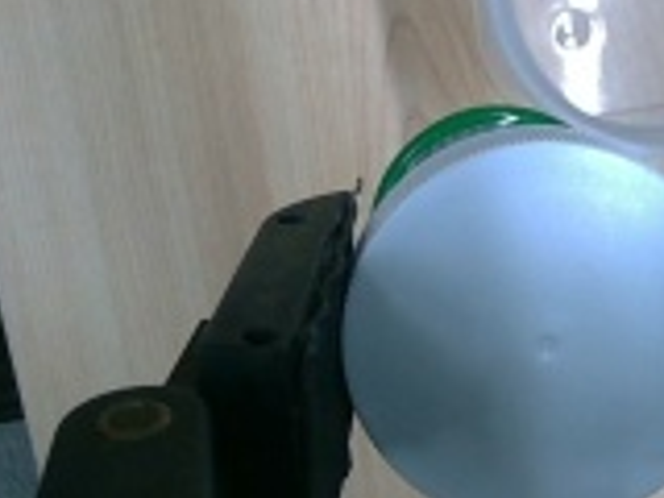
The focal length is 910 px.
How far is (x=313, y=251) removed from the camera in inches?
3.52

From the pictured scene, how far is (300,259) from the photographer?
3.48 inches

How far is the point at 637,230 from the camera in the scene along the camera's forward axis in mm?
81

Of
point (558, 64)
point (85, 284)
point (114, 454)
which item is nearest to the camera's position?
point (114, 454)

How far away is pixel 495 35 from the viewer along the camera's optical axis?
0.863 feet

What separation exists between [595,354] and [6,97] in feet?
0.78

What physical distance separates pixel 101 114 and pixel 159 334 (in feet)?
0.22

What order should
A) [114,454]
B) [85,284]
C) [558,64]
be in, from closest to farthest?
[114,454] → [558,64] → [85,284]

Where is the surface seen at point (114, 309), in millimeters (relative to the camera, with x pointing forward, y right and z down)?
(285, -64, 18)

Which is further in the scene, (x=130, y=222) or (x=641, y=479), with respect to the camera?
(x=130, y=222)

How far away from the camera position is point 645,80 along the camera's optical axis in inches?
10.27

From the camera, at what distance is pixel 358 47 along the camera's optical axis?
267mm

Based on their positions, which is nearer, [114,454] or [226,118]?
[114,454]

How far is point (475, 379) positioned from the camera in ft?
0.28

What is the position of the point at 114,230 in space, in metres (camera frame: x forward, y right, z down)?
(0.282, -0.064, -0.006)

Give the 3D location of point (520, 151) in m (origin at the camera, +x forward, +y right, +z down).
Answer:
(0.081, 0.017, -0.009)

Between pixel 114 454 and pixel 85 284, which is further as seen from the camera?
pixel 85 284

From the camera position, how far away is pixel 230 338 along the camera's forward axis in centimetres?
7.5

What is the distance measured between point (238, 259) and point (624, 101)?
0.413 feet

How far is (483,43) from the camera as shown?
0.26 metres

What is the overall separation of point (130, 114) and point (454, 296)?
210 mm

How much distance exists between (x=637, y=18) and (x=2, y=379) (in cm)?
34.2

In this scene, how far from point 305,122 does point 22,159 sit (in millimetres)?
85
